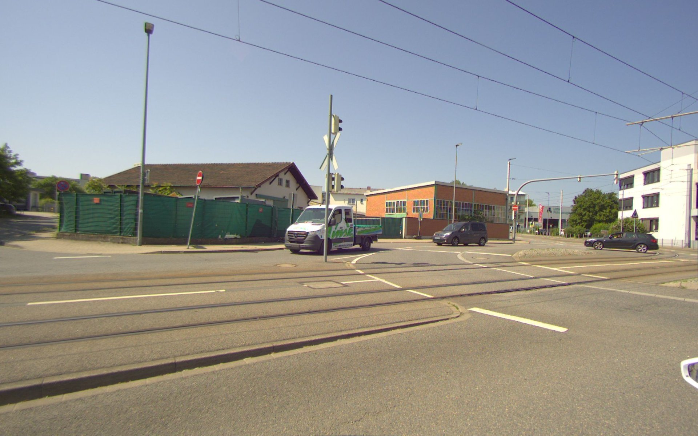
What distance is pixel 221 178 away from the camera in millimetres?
35349

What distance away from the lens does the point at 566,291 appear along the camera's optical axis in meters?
7.89

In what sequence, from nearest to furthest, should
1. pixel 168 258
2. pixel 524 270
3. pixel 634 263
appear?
pixel 524 270
pixel 168 258
pixel 634 263

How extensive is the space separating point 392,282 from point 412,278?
910 millimetres

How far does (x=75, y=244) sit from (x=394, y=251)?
13754 millimetres

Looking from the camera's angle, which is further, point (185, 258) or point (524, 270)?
point (185, 258)

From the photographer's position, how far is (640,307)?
21.5ft

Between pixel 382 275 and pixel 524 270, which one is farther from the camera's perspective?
pixel 524 270

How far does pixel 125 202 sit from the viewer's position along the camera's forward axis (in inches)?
641

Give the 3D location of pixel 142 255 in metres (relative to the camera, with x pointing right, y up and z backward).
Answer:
(-7.40, -1.19, -12.69)

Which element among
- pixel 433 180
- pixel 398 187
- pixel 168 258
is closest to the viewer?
pixel 168 258

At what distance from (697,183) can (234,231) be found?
50979mm

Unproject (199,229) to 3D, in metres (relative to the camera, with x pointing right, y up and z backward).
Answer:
(-7.52, -0.41, -17.69)

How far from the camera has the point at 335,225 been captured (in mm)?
16640

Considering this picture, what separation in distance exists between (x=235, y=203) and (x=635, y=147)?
2214cm

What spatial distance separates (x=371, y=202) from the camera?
47078 millimetres

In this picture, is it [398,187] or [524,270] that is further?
[398,187]

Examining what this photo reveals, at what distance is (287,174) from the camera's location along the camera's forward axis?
40.7 metres

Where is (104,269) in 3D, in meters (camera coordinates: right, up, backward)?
(-6.54, -1.25, -9.48)

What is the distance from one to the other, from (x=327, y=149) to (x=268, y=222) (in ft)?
35.4

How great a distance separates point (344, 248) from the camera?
18.2 meters

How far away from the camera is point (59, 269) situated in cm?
941

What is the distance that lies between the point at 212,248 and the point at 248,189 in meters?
19.2
